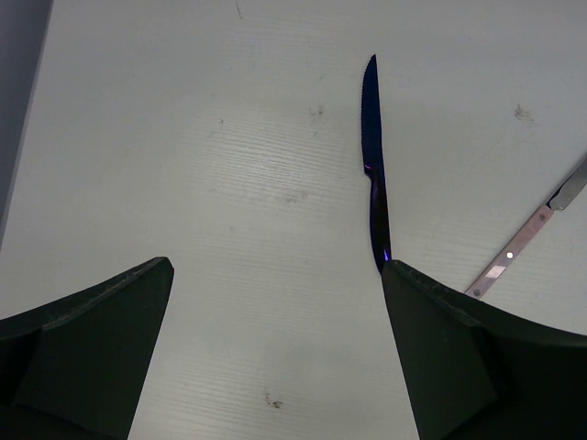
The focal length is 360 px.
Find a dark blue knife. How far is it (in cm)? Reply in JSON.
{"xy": [371, 137], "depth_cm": 33.7}
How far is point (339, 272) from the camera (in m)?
0.330
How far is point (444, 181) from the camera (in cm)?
33.3
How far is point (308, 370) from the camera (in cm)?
32.3
